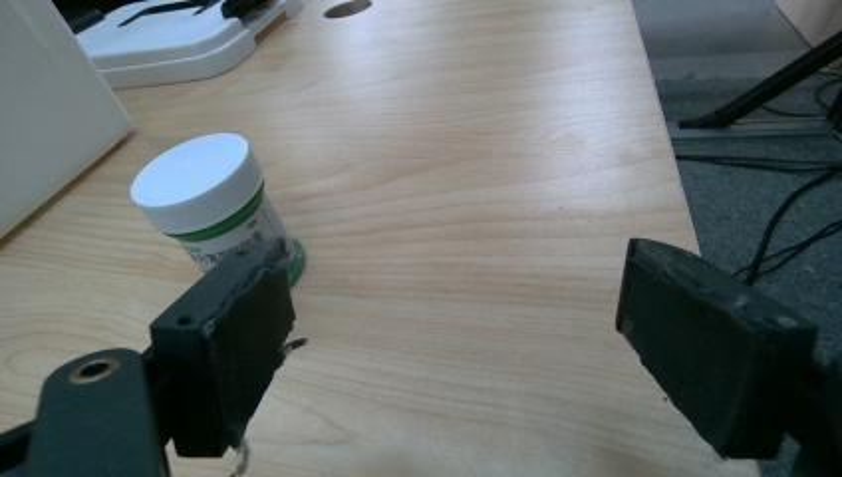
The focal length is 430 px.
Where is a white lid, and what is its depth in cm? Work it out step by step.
Pixel: (199, 181)
Edges: (143, 211), (253, 156)
Span in pixels = sqrt((253 - 143)^2 + (211 - 156)^2) = 123 px
Actual span: about 3.6 cm
Distance = focal length * actual span / span in pixels = 430 * 3.6 / 123 = 12.6 cm
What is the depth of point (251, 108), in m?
0.296
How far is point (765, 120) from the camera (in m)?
1.107
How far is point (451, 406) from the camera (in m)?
0.122
